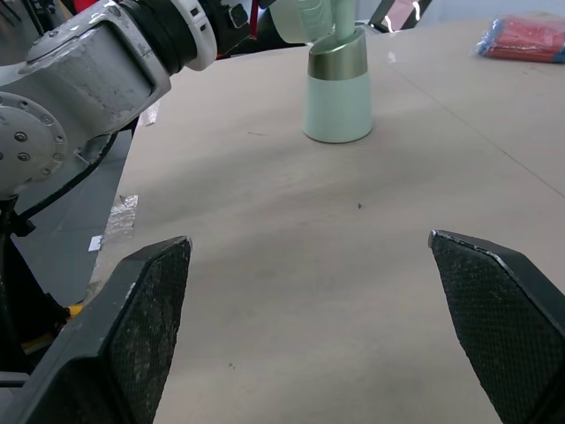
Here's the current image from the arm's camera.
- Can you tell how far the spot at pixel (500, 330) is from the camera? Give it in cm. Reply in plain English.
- Seen from the camera, the spot at pixel (500, 330) lies at a depth of 7.0 centimeters.
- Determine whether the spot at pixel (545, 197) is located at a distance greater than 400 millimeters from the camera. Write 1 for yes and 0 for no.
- 0
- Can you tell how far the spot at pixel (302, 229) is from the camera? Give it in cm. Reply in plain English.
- The spot at pixel (302, 229) lies at roughly 27.6 centimeters from the camera.
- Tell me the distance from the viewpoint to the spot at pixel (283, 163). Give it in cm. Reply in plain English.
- The camera is separated from the spot at pixel (283, 163) by 35.2 centimeters.
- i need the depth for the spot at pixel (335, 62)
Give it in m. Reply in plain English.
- The camera sees the spot at pixel (335, 62) at a depth of 0.331 meters.
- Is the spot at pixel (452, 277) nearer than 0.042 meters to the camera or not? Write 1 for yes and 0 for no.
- 0
